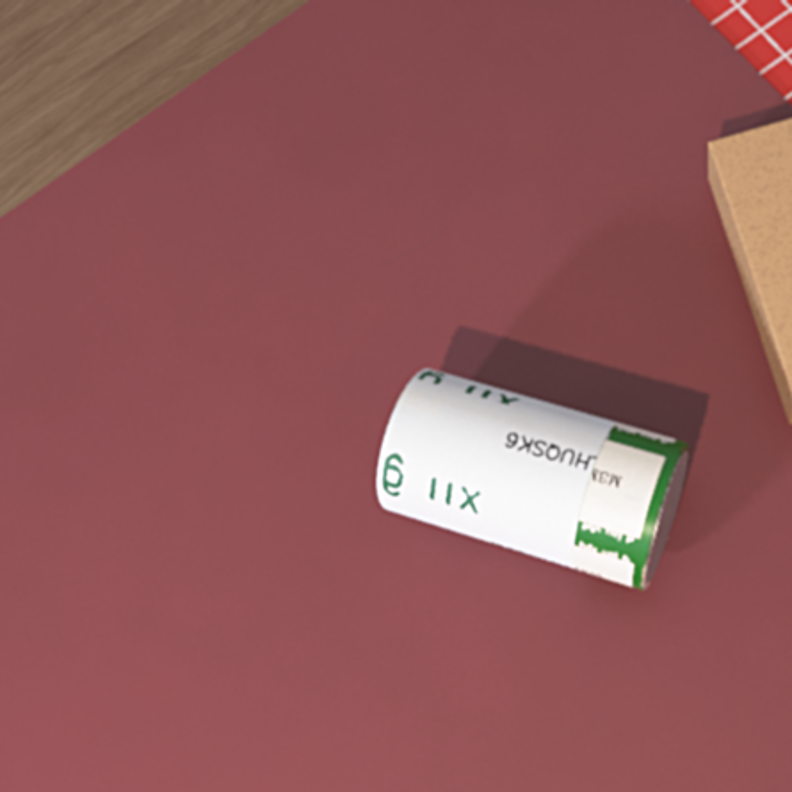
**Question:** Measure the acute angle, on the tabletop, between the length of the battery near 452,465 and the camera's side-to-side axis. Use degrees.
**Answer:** 21

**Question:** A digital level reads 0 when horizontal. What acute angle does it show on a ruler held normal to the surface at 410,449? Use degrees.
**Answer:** 70

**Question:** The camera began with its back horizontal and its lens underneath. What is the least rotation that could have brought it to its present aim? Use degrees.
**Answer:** 23

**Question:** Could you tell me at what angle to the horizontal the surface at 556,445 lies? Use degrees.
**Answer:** 15

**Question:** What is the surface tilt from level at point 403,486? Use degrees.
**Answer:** 52

